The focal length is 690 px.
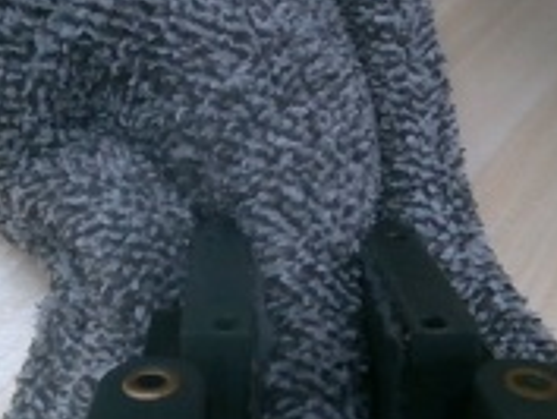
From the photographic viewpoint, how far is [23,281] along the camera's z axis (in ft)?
0.384

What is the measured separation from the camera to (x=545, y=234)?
147 mm

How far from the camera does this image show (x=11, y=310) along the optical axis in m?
0.115

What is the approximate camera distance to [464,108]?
0.154 m

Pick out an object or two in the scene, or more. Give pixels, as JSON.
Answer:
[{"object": "grey towel", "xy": [193, 89]}]

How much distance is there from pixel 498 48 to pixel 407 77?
0.213 ft

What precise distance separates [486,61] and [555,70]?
0.018 m

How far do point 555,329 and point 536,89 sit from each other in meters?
0.055

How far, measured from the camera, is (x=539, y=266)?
0.144 m

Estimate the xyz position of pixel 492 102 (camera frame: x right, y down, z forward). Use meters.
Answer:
(0.047, -0.024, 0.156)

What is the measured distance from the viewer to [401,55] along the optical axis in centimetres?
10.8

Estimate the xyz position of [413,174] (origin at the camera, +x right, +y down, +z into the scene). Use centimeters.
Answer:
(2.0, -0.5, 10.3)

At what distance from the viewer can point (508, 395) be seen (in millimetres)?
69

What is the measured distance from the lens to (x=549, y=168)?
153 millimetres
